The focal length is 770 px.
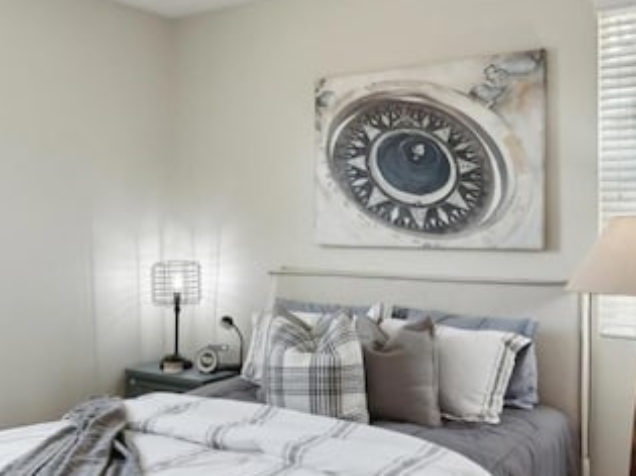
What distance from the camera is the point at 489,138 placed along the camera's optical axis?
351 cm

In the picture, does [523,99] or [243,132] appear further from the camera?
[243,132]

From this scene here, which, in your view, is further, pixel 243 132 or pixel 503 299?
pixel 243 132

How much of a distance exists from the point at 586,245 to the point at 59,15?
2.70 m

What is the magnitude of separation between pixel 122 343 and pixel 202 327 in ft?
1.57

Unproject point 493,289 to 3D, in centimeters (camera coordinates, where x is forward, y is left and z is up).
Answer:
(350, -76, -22)

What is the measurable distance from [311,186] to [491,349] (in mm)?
1339

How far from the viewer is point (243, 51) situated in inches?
167

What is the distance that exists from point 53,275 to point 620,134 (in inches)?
104

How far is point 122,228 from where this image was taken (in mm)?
4147

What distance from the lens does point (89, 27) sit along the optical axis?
12.9ft

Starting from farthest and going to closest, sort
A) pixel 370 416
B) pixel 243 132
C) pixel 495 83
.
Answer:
pixel 243 132 → pixel 495 83 → pixel 370 416

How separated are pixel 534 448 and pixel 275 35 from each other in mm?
2448

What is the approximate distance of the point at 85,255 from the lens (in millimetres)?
3921

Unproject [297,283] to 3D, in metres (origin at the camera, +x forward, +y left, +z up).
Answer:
(4.02, 0.11, -0.23)

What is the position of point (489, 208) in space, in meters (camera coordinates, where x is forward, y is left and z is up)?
(3.52, -0.75, 0.13)

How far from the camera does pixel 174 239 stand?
4.45m

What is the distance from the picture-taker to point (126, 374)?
409cm

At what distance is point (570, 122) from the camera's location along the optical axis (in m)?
3.37

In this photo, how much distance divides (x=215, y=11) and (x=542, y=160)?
79.9 inches

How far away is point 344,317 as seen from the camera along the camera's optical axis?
3.16 metres

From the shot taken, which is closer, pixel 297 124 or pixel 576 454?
pixel 576 454

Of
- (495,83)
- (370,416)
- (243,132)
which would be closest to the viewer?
(370,416)
